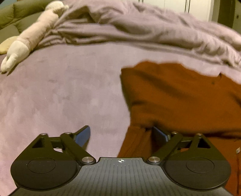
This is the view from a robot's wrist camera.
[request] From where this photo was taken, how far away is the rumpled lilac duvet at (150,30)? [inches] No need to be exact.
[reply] Around 15 in.
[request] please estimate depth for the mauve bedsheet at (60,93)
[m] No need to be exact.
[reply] Around 0.23 m.
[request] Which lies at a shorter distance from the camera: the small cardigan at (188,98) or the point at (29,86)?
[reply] The small cardigan at (188,98).
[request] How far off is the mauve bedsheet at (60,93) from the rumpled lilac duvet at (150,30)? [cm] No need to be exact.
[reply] Around 39 cm.
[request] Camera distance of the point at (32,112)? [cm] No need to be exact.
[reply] Around 19 cm.
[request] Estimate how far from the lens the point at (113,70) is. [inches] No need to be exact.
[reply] Around 12 in.
